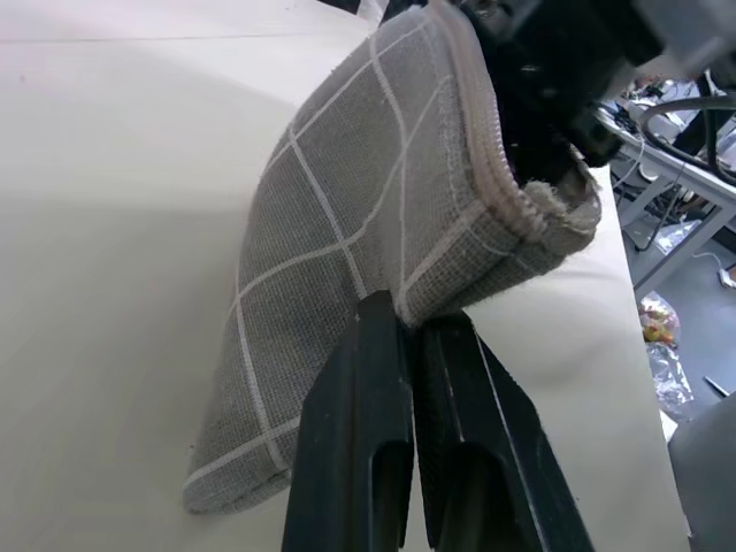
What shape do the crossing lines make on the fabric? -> Squares or rectangles, in a grid
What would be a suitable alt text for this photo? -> A black gripper holds a grey checked cloth item above a white table, with a cluttered floor in the background.
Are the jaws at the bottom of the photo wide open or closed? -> Closed or nearly closed
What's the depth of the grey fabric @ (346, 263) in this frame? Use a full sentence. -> As far as I can tell, the grey fabric @ (346, 263) is 11.3 centimeters from the camera.
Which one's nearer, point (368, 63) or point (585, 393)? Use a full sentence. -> Of point (368, 63) and point (585, 393), the lower depth value goes to point (368, 63).
